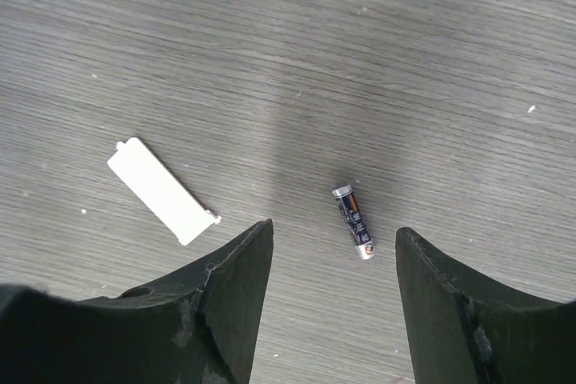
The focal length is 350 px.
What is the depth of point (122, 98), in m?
0.179
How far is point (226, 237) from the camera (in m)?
0.198
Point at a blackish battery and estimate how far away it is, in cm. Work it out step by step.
Position in the image: (343, 194)
Opposite edges: (341, 187), (370, 257)
Size in pixels = √((370 - 341)² + (257 - 187)²) = 76 px
Physical size ≈ 4.2 cm
Distance = focal length × physical size / size in pixels = 350 × 4.2 / 76 = 19.3 cm
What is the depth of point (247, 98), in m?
0.175
